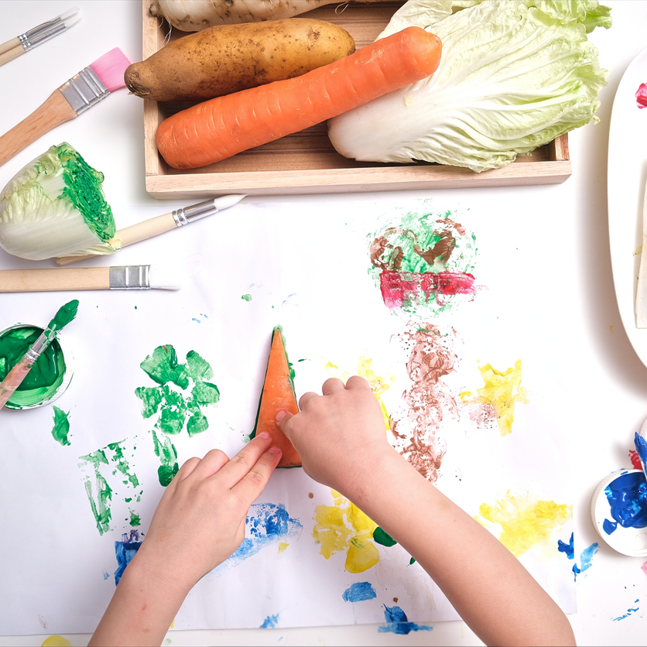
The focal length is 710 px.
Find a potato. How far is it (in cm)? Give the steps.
Pixel: (237, 59)
Edges: (127, 83), (350, 34)
Apparent span = √((350 − 127)² + (83 − 34)²) = 228 px
Real span ≈ 15.1 cm
Depth = focal length × real span / apparent span = 710 × 15.1 / 228 = 47.0 cm
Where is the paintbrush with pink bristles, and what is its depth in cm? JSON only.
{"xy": [52, 114], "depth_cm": 50.3}
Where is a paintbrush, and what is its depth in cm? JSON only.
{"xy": [80, 278], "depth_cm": 49.2}
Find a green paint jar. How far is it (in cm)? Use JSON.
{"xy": [39, 372], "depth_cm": 48.6}
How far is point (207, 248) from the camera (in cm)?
50.0
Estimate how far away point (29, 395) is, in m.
0.484
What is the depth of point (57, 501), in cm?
48.5
